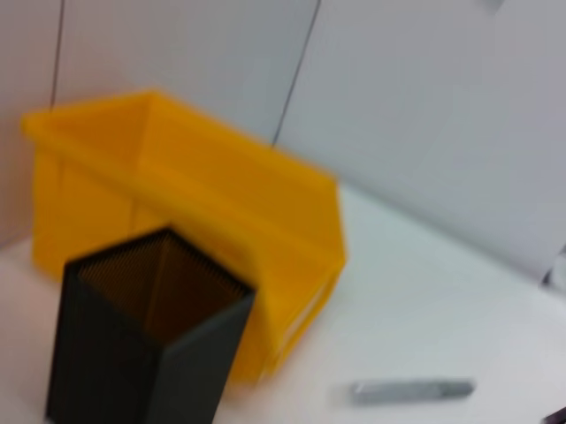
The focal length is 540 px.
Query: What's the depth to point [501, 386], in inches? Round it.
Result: 20 in
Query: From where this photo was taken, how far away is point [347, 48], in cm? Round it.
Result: 70 cm
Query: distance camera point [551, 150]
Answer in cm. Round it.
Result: 62 cm
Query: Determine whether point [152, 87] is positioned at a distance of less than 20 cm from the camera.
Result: No
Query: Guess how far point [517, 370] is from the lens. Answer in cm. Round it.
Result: 53 cm
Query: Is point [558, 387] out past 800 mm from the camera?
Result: No
